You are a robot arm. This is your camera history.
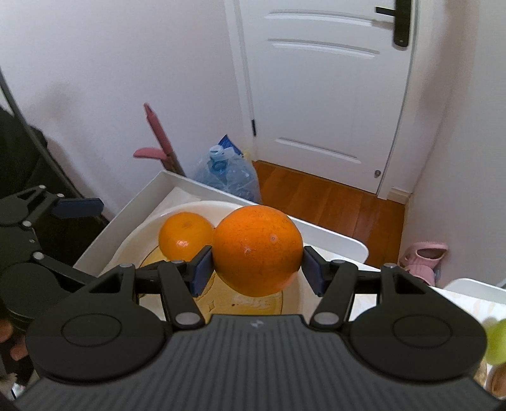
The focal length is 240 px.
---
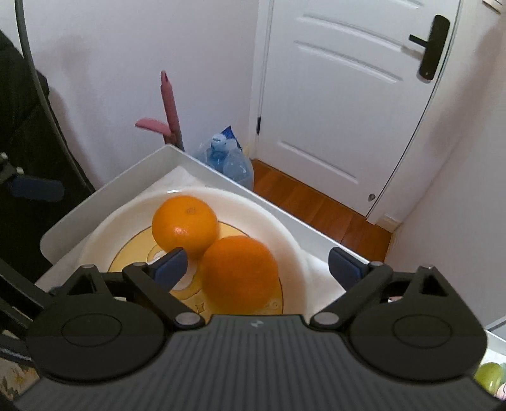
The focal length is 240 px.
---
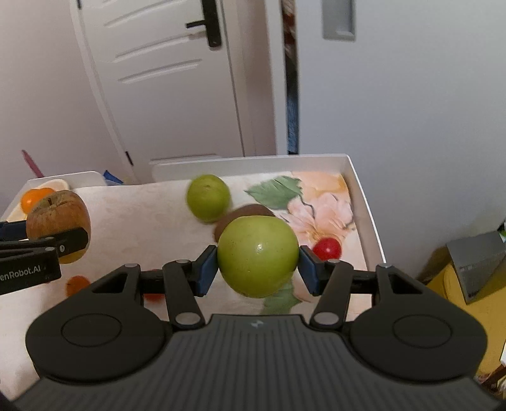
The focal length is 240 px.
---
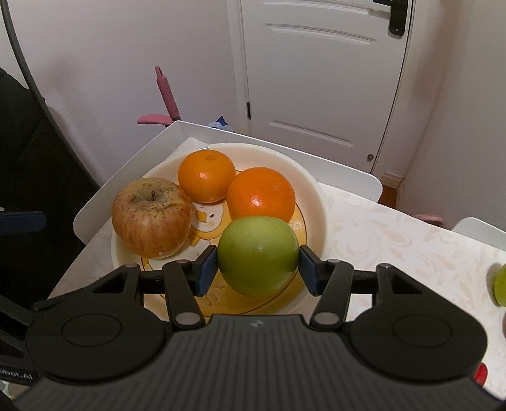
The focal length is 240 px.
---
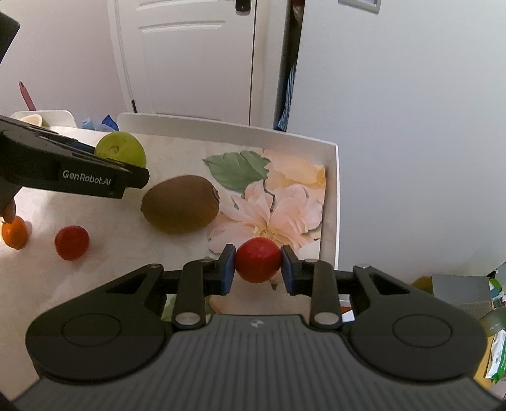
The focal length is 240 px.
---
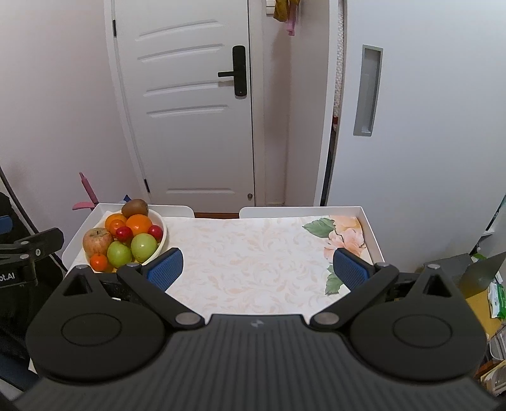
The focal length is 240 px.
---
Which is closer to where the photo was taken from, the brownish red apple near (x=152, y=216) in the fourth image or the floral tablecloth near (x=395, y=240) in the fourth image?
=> The brownish red apple.
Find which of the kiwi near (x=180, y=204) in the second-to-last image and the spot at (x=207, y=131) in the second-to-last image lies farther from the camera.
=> The spot at (x=207, y=131) in the second-to-last image.
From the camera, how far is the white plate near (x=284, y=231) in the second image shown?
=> 8.0in.
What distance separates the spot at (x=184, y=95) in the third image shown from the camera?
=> 42.9in.
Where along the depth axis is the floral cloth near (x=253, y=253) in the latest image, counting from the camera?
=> 17.6in.
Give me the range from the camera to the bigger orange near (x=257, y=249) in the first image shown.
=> 4.6in.
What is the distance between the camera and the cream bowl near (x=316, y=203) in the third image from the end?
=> 8.3in.
